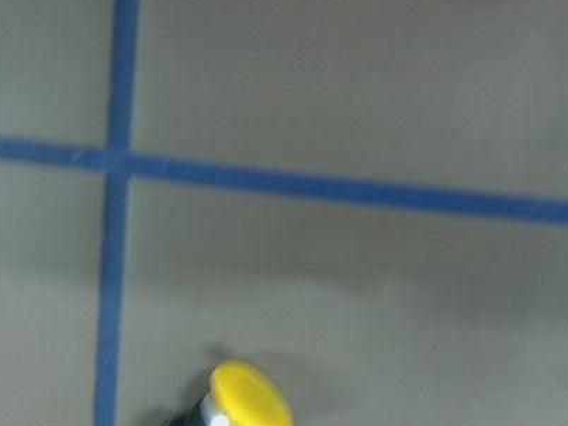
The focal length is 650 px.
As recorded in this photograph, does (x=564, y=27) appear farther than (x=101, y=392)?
No

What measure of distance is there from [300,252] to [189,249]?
0.05m

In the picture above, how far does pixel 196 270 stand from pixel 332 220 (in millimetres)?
60

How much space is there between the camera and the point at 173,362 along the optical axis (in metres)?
0.27

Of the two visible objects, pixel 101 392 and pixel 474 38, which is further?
pixel 101 392

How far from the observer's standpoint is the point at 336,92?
0.844 feet

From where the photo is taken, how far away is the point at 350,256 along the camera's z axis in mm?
265

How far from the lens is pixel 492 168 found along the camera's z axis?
10.23 inches

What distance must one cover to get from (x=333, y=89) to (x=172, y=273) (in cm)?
9.9

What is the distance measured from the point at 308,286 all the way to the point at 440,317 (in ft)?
0.18

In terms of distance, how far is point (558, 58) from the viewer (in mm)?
255

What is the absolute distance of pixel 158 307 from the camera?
0.884 ft

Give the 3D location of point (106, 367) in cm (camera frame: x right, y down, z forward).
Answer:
(-7.6, 6.6, 27.3)

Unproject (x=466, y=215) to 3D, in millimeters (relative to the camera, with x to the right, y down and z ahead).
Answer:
(71, 1, 262)

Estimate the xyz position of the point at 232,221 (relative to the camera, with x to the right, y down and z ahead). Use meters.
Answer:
(-0.021, 0.003, 0.264)

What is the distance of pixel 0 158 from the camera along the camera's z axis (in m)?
0.26

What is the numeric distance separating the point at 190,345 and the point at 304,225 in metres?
0.07

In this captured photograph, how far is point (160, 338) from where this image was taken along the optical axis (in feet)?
0.89

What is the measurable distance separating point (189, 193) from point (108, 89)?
5.2 cm

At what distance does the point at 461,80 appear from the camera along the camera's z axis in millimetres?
256
